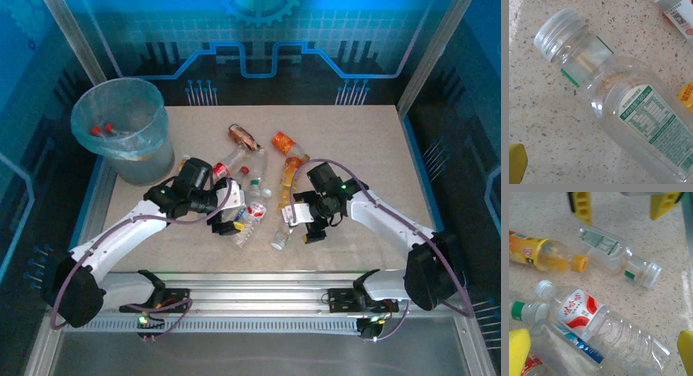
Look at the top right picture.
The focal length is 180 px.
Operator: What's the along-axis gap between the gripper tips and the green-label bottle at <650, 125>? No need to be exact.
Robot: Approx. 3 cm.
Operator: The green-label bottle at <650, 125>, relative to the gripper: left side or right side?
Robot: Easy: right.
